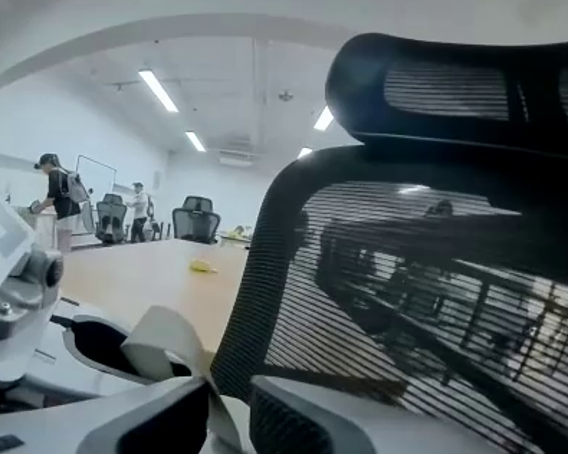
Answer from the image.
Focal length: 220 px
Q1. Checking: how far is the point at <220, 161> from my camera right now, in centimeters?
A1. 526.6 centimeters

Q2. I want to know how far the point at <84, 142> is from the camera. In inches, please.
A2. 108.1 inches

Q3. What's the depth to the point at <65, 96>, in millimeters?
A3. 2174 millimeters

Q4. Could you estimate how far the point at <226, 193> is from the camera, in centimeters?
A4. 509.4 centimeters

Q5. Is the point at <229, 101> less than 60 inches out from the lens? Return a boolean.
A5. false

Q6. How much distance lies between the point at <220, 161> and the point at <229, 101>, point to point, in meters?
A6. 1.669 meters

